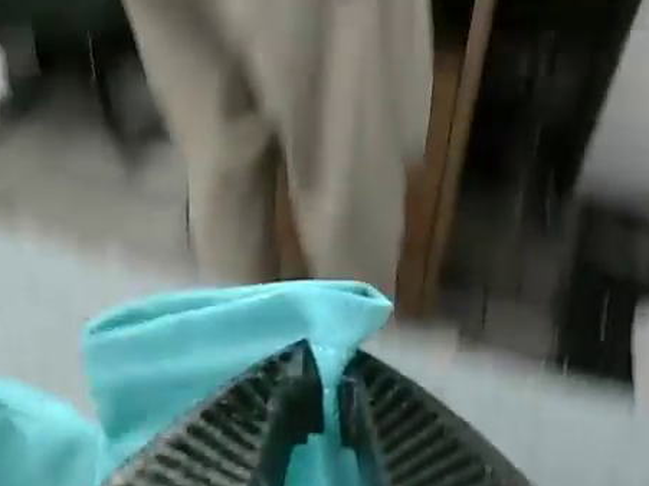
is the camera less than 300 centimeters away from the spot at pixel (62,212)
yes
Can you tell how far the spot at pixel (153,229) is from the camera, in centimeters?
approx. 150.3 centimeters
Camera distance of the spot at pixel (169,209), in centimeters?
approx. 155.0 centimeters
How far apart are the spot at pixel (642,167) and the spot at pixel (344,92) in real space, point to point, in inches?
approx. 37.9 inches
